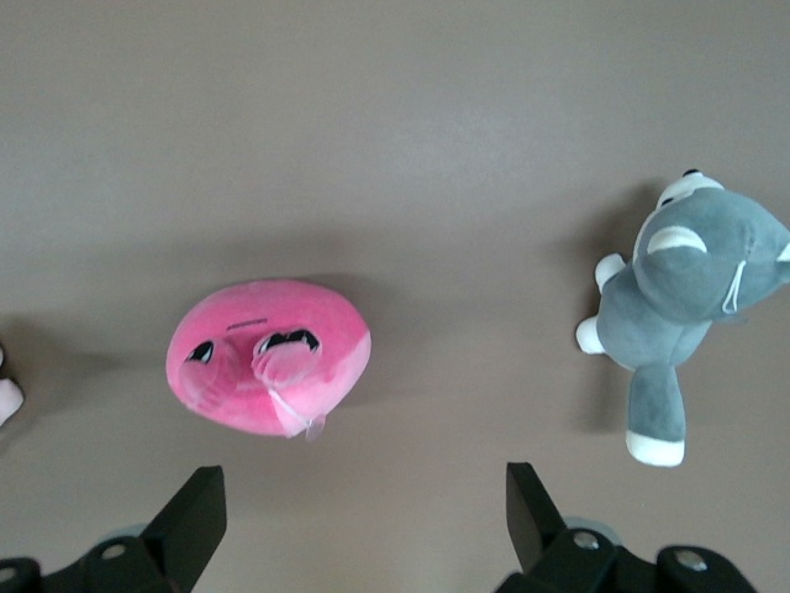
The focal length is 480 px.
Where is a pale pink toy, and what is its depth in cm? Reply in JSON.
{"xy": [264, 357], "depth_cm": 34.3}
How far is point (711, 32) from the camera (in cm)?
47.4
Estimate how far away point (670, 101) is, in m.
0.487
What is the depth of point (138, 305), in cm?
52.5
